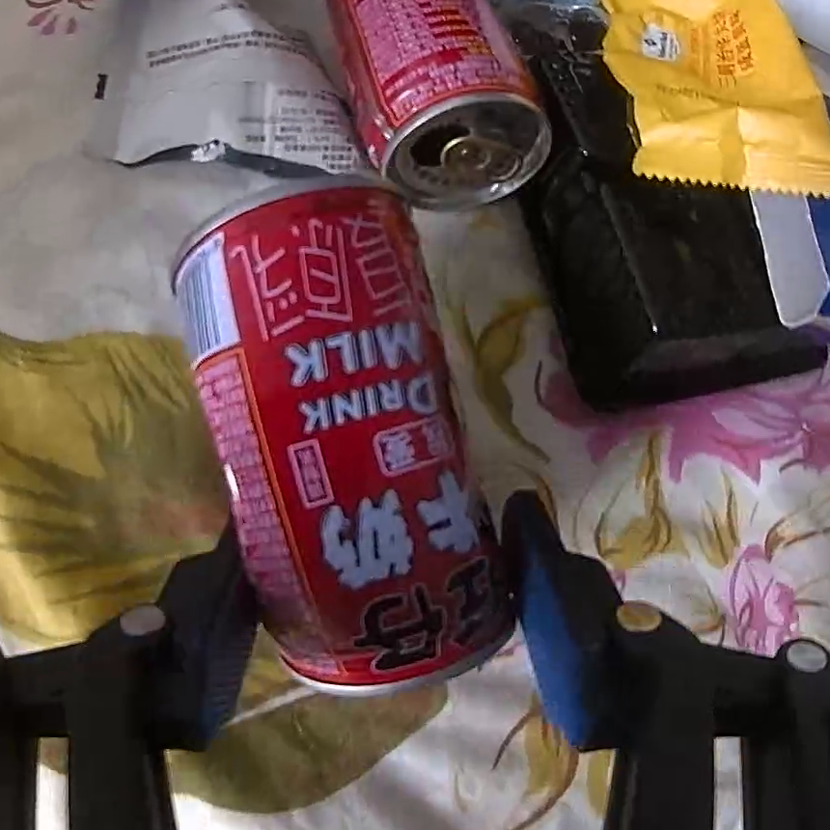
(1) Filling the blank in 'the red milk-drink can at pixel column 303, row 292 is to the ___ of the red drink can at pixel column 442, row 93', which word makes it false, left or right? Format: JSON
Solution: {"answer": "right"}
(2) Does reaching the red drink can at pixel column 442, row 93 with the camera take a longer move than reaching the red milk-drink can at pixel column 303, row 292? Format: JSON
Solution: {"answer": "yes"}
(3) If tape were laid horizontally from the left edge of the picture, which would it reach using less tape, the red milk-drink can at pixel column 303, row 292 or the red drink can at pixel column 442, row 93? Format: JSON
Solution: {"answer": "the red milk-drink can"}
